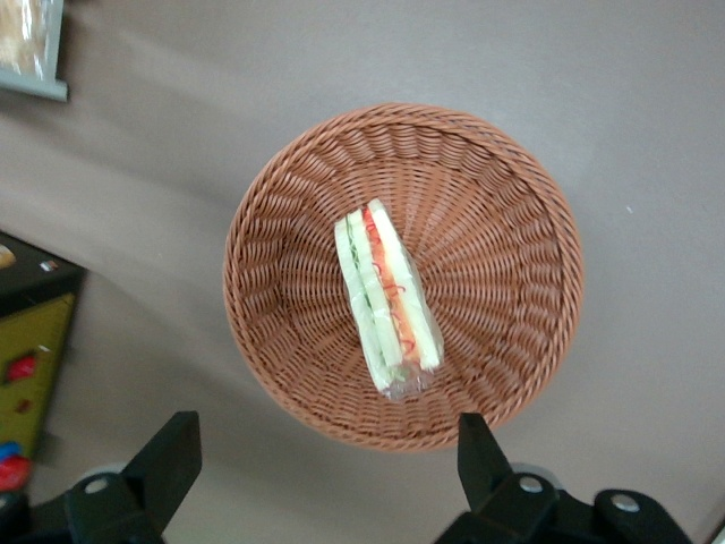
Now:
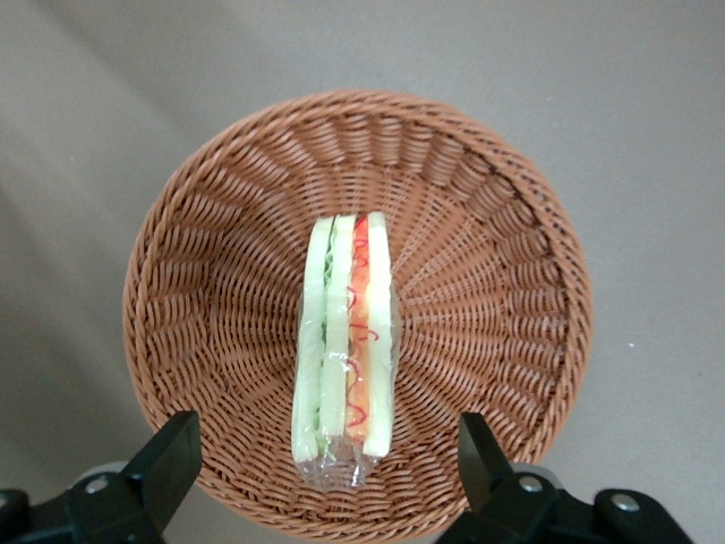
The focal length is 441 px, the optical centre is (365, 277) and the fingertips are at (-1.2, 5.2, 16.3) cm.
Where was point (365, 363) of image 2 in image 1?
[401, 309]
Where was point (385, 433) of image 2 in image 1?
[432, 350]
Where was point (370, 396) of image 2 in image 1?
[412, 329]
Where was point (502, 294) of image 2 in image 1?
[513, 250]
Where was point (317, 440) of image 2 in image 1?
[388, 371]
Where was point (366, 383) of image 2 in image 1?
[406, 322]
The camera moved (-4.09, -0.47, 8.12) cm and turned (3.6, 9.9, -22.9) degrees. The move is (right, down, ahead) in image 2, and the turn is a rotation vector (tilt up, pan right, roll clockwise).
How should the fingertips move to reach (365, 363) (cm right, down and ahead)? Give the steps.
Same point in image 1: (401, 309)
Lens distortion: small
With the camera's turn undone = (401, 309) rotated by (-3.6, -9.9, 22.9) degrees = (306, 333)
Parallax in x = 306 - 365 = -59 px
Pixels from centre = 306 - 365 = -59 px
Depth = (focal length * move right - pixels from centre * move ahead) / parallax = (441 * (-4.09) - (-59) * 8.12) / (-59) = (-1803.69 - (-479.08)) / (-59) = -1324.61 / (-59) = 22.5 cm
Right of the camera = (x - centre x) * depth / focal length = (365 - 365) * 22.5 / 441 = 0.0 cm
Down from the camera = (y - centre y) * depth / focal length = (363 - 277) * 22.5 / 441 = 4.4 cm
From the fingertips = (right, down, depth) - fingertips = (0.0, 4.4, 22.5) - (-1.2, 5.2, 16.3) = (1.2, -0.8, 6.2) cm
Is that point where the fingertips would close? no
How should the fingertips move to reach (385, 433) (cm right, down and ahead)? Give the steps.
Same point in image 1: (432, 350)
Lens distortion: small
With the camera's turn undone = (432, 350) rotated by (-3.6, -9.9, 22.9) degrees = (318, 383)
Parallax in x = 318 - 385 = -67 px
Pixels from centre = 318 - 365 = -47 px
Depth = (focal length * move right - pixels from centre * move ahead) / parallax = (441 * (-4.09) - (-47) * 8.12) / (-67) = (-1803.69 - (-381.64)) / (-67) = -1422.05 / (-67) = 21.2 cm
Right of the camera = (x - centre x) * depth / focal length = (385 - 365) * 21.2 / 441 = 1.0 cm
Down from the camera = (y - centre y) * depth / focal length = (433 - 277) * 21.2 / 441 = 7.5 cm
From the fingertips = (right, down, depth) - fingertips = (1.0, 7.5, 21.2) - (-1.2, 5.2, 16.3) = (2.2, 2.3, 4.9) cm
Is that point where the fingertips would close? no
